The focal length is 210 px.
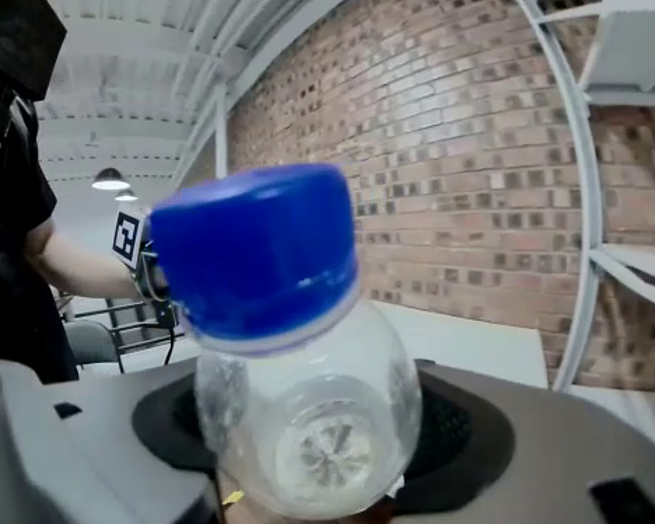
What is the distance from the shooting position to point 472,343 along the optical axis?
530 mm

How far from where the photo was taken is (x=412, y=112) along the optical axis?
663 mm

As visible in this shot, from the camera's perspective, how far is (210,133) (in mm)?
2263

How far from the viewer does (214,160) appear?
2255 mm

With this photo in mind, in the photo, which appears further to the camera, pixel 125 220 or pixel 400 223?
pixel 400 223

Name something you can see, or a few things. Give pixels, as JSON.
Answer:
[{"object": "blue cap", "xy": [256, 248]}]

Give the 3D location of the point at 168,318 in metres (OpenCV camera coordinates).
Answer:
(-0.205, 0.077, 0.230)

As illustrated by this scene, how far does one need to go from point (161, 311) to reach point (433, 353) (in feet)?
2.010

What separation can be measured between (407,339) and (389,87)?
37.41 inches

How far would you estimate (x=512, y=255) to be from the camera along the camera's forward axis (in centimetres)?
53.7

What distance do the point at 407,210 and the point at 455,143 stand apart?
29.3cm

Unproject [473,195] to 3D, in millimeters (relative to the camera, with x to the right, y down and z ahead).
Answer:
(475, -208, 590)

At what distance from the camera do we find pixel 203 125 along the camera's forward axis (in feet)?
7.519

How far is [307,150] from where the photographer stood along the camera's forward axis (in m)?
1.085

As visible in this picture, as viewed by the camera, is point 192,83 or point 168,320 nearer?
point 168,320

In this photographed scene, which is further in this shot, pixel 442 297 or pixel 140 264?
pixel 442 297

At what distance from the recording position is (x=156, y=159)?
3897 mm

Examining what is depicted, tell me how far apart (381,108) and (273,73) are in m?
1.063
